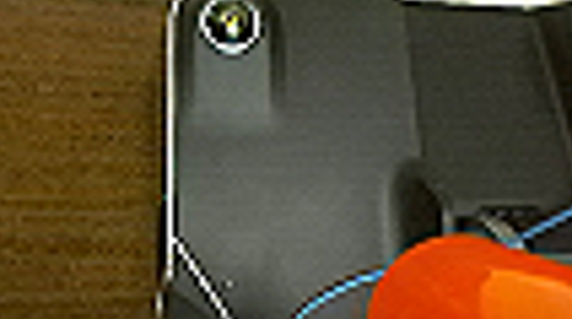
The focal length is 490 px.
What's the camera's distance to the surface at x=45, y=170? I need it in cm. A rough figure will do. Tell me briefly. Roughly 66 cm from the viewpoint.
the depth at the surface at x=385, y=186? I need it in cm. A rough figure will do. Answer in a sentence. The depth is 43 cm.
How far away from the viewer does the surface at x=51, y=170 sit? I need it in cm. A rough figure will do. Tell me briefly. Around 66 cm.
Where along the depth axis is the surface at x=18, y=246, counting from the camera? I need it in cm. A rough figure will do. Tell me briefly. Looks like 64 cm.
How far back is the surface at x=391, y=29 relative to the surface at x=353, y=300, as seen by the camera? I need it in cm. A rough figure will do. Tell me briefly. Around 8 cm deeper.
